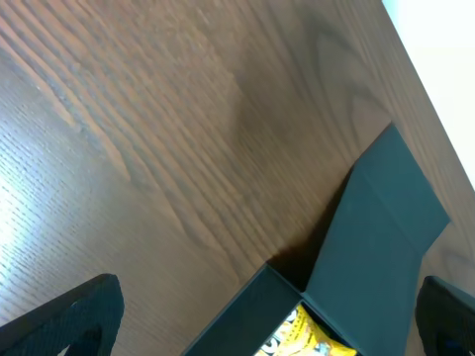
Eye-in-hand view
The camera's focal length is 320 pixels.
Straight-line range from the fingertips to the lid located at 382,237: 35 cm.
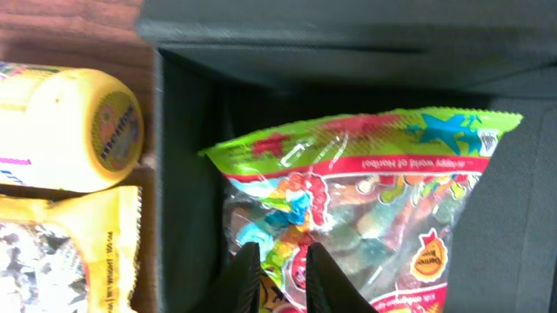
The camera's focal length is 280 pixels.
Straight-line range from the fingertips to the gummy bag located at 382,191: 6 cm.
